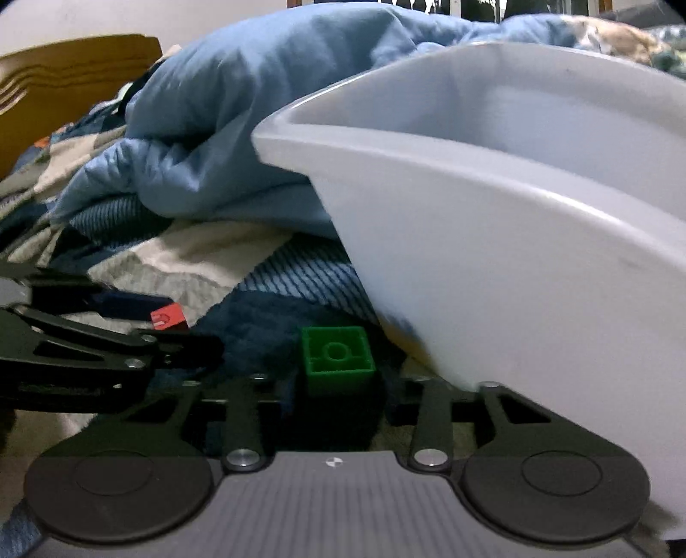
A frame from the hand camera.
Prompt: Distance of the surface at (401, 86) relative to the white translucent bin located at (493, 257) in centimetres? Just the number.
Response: 12.0

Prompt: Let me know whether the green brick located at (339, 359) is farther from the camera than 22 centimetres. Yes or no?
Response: No.

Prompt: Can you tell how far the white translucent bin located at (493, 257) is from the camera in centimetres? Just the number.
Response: 6.5

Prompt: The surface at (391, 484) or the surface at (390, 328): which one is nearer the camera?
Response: surface at (391, 484)

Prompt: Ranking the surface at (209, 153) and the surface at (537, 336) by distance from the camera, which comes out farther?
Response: surface at (209, 153)

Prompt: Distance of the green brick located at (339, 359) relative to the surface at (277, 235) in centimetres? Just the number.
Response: 16.5

